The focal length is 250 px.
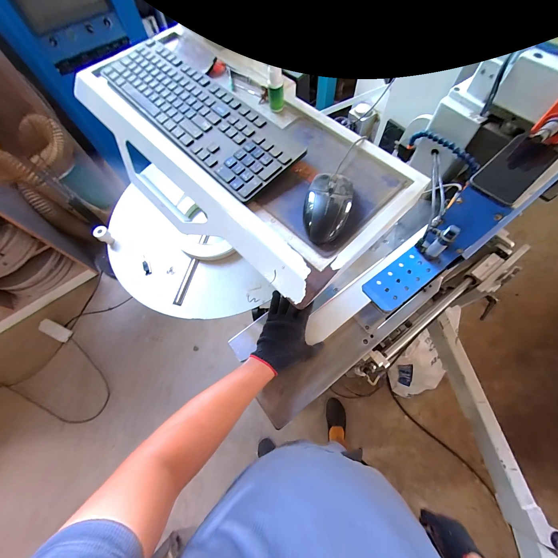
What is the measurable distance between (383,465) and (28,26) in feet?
6.97

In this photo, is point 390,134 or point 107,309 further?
point 107,309

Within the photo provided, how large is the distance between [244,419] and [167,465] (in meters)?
1.13

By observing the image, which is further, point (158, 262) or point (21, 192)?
point (21, 192)

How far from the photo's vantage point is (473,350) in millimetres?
1584

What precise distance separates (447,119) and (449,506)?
1.53m

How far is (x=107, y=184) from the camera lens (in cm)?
163.3

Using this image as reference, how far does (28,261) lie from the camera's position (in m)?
1.28

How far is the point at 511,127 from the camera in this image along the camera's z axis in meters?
0.51

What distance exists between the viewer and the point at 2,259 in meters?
1.19

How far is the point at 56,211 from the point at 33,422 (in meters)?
1.12

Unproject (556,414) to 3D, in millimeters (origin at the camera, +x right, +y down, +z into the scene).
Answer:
(1466, 714, 1345)

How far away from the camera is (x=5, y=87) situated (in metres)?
1.04

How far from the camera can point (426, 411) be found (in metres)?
1.28

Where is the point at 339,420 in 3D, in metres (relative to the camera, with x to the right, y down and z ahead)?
(0.302, 0.700, 1.261)

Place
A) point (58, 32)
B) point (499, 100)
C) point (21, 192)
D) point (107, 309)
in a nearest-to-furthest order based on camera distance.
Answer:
point (499, 100) → point (58, 32) → point (21, 192) → point (107, 309)

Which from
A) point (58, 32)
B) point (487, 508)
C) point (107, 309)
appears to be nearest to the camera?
point (58, 32)

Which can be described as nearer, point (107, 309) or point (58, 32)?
point (58, 32)

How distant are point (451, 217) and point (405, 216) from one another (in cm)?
25.9

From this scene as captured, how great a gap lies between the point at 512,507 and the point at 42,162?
2038mm

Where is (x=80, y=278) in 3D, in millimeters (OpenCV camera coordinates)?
(-1241, -6, 1593)

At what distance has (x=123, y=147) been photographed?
1.479 ft

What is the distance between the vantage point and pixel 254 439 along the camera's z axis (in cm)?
129.2
